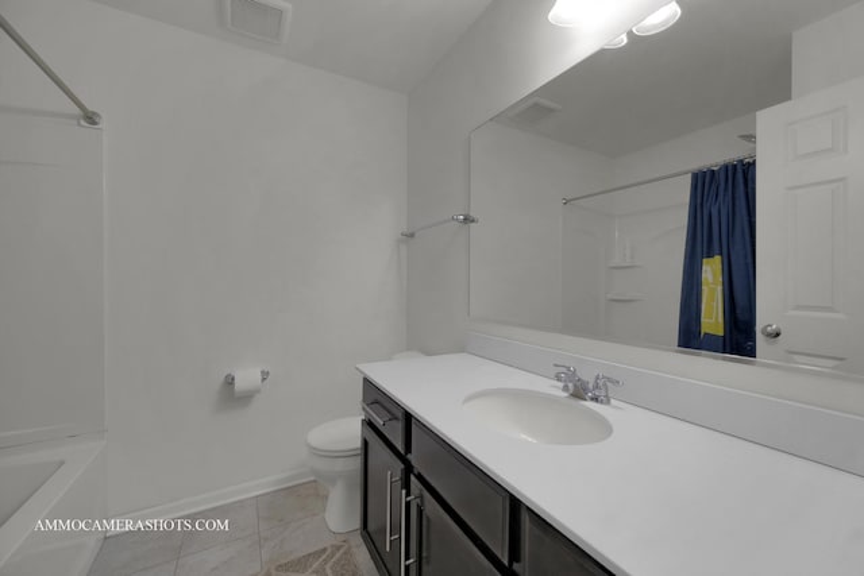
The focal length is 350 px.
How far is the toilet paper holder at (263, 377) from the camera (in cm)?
184.0
